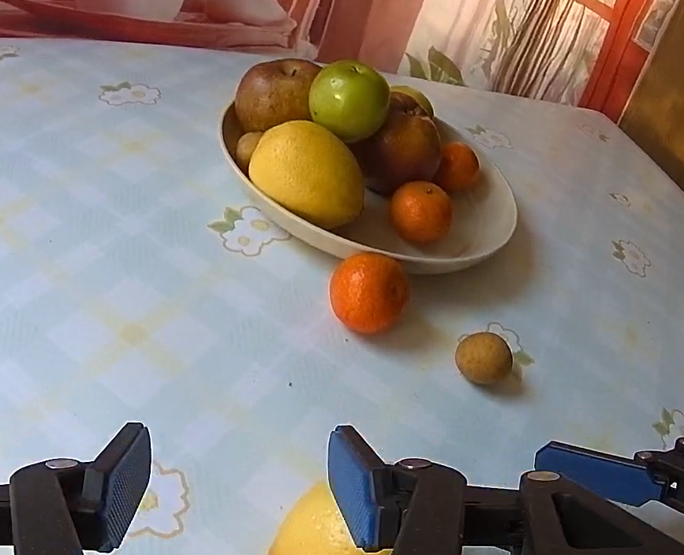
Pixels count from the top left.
[INFO] the spot at pixel <468, 292> camera depth: 34 centimetres
[INFO] foreground pick, the spot at pixel <155, 266> vs the spot at pixel <316, 451>: The spot at pixel <316, 451>
[INFO] real distance the spot at pixel <468, 292> to the spot at pixel <297, 17>: 41 centimetres
[INFO] distant one of the spot at pixel <137, 452>, the spot at pixel <444, 61>: The spot at pixel <444, 61>
[INFO] the spot at pixel <137, 452> to the spot at pixel <155, 266> dist: 17 centimetres
